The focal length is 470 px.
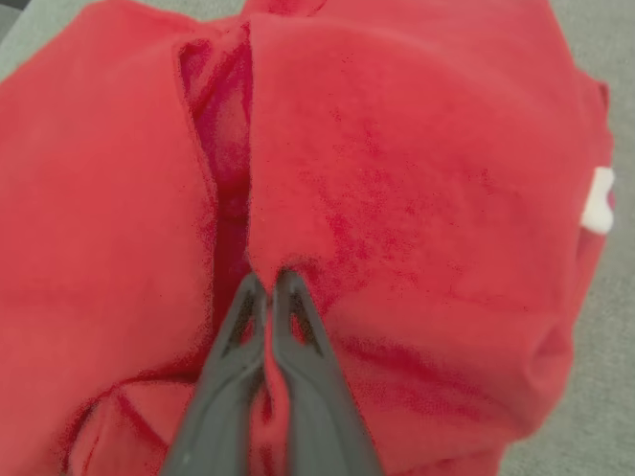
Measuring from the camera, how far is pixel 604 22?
0.24 metres

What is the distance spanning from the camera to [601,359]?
163 mm

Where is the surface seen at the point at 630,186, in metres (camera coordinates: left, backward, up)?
(-0.123, -0.197, 0.020)

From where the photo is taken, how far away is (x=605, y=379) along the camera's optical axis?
16.0cm

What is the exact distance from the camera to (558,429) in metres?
0.15

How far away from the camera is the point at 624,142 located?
0.21 m

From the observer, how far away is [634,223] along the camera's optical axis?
0.19 m

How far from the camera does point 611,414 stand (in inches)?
6.12

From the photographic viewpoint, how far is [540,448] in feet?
0.48

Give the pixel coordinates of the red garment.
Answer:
[34, 222]
